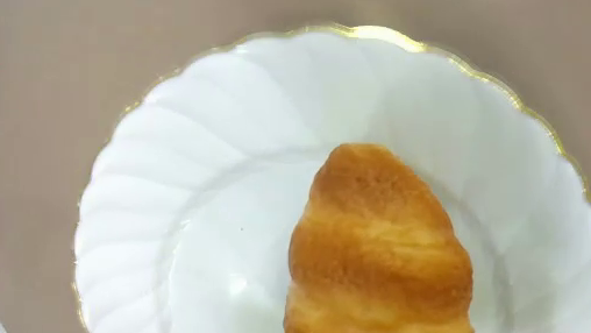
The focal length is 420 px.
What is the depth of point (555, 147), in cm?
12.6
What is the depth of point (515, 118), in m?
0.125
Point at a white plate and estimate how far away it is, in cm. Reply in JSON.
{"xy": [196, 227], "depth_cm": 15.3}
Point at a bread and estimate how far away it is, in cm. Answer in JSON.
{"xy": [381, 304], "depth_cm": 9.2}
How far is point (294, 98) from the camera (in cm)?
13.3
